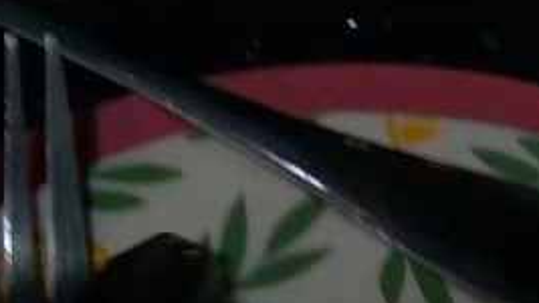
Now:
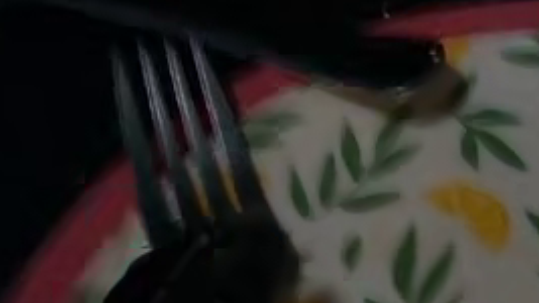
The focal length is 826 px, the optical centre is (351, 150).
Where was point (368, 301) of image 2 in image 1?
out of view
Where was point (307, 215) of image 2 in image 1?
out of view
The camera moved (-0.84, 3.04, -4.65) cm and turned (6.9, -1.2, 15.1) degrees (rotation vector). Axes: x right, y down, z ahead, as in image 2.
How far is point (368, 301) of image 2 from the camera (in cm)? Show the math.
Match in image 1: out of view, so can't triangulate
Depth ≈ 14.3 cm
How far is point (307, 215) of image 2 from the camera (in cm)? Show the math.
Match in image 1: out of view, so can't triangulate
Depth ≈ 15.5 cm
